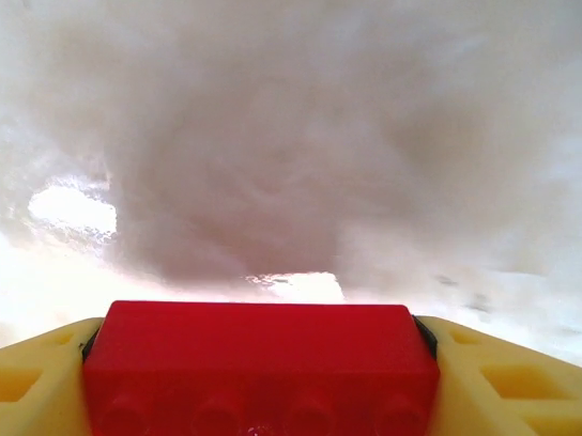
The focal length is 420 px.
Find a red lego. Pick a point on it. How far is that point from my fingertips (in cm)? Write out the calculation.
Where the fingertips would meet: pixel (260, 342), depth ≈ 9.3 cm
Red lego: pixel (175, 369), depth ≈ 7.2 cm
Forward = object depth - fingertip depth = 7.2 - 9.3 = -2.1 cm
Right of the fingertips ≈ -1.5 cm
Down from the fingertips ≈ -0.3 cm
Straight-line distance = sqrt(forward^2 + right^2 + down^2) = sqrt((-2.1)^2 + (-1.5)^2 + (-0.3)^2) = 2.6 cm
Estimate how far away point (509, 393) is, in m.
0.069
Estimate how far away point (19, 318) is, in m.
0.125
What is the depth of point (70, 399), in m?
0.071
